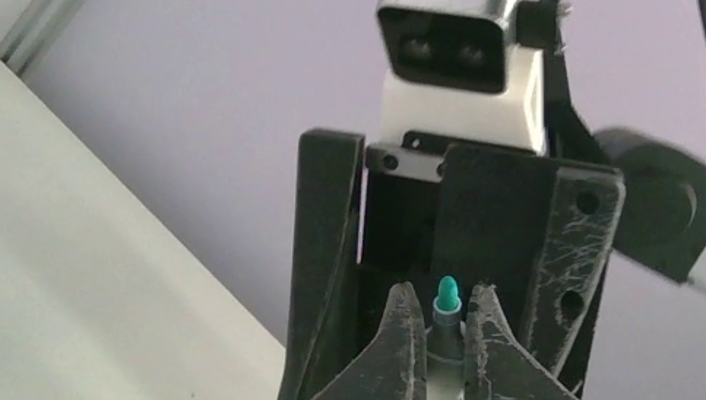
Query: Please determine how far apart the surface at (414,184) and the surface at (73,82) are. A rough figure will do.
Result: Approximately 704 mm.
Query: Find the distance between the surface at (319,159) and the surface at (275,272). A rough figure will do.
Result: Approximately 561 mm.
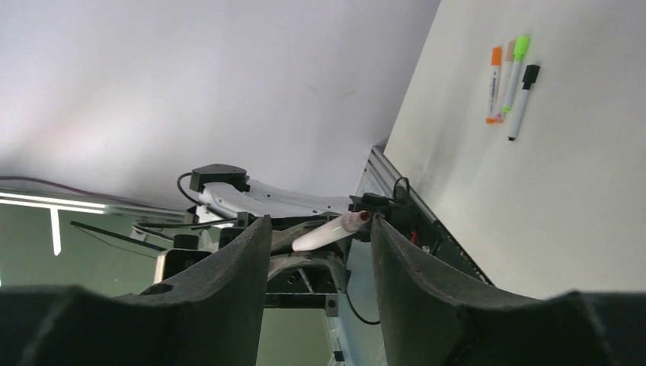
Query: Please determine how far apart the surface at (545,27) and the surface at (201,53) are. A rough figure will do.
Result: Approximately 655 mm.
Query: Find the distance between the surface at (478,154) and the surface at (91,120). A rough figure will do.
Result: Approximately 839 mm.
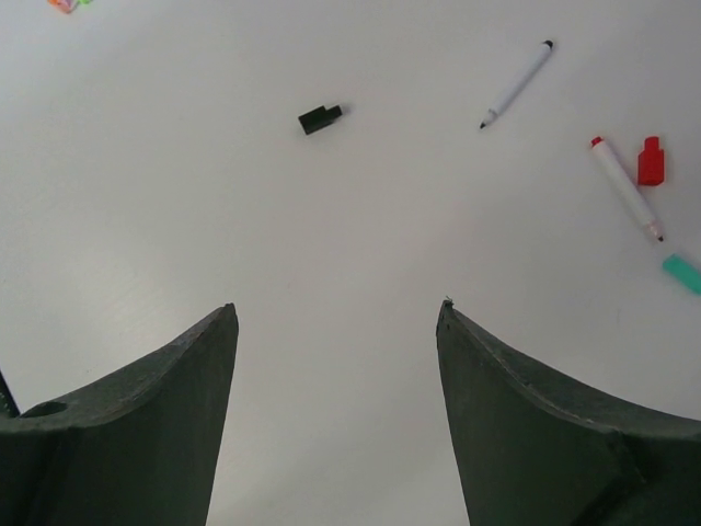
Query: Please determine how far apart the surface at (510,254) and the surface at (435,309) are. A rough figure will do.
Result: Approximately 67 mm.
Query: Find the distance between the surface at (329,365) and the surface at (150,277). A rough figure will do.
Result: Approximately 158 mm.
